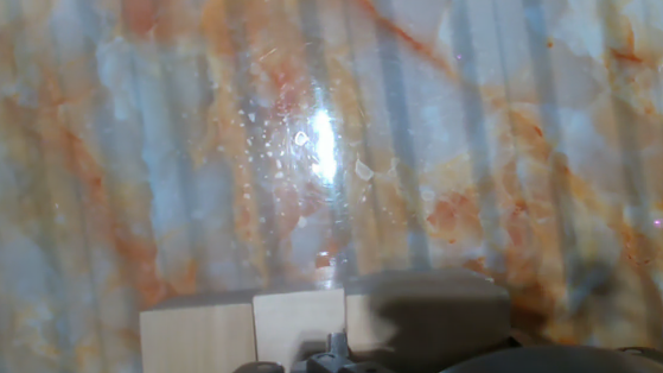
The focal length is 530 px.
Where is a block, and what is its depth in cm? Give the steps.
Location: (196, 328)
Opposite edges: (142, 363), (255, 356)
Size in pixels = √((255 - 142)² + (363 - 356)²) = 113 px
Physical size ≈ 5.8 cm
Distance = focal length × physical size / size in pixels = 530 × 5.8 / 113 = 27.2 cm
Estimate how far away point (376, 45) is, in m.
0.331
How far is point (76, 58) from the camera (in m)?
0.336
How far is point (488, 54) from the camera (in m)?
0.330
